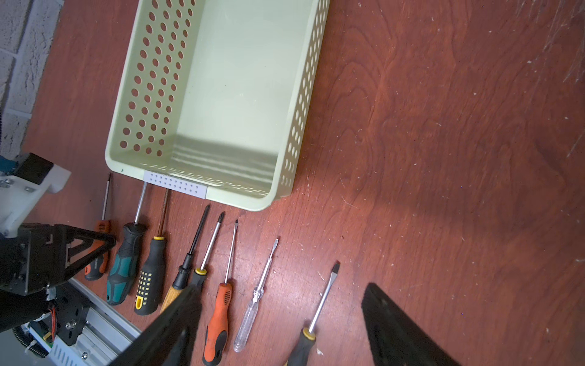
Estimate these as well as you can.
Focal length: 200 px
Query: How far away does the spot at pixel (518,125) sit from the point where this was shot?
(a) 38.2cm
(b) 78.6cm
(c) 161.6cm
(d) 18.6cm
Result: (d)
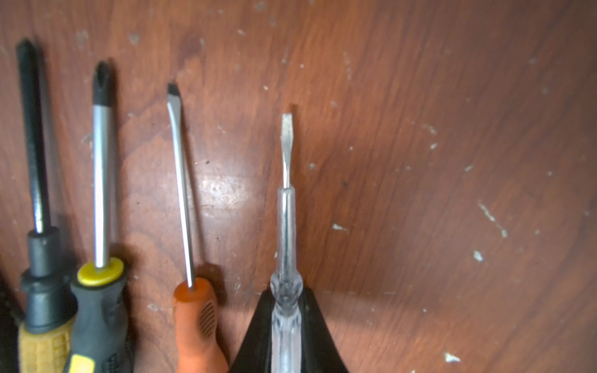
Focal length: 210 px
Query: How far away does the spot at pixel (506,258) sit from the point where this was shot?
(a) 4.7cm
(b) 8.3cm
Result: (b)
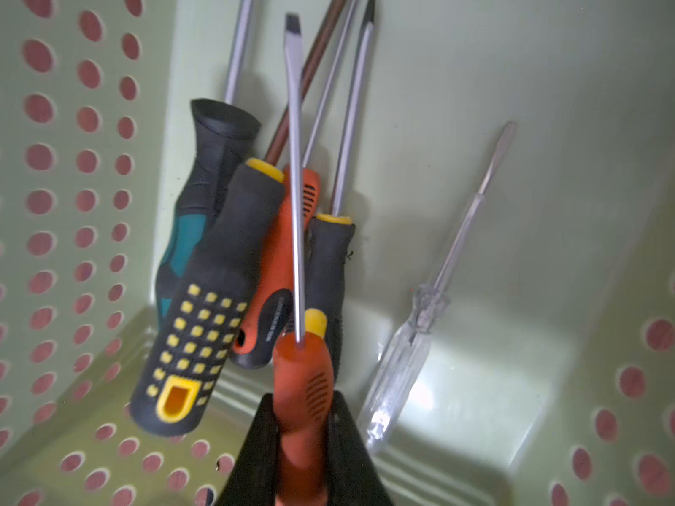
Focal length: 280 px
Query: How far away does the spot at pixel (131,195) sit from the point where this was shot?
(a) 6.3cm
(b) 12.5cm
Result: (b)
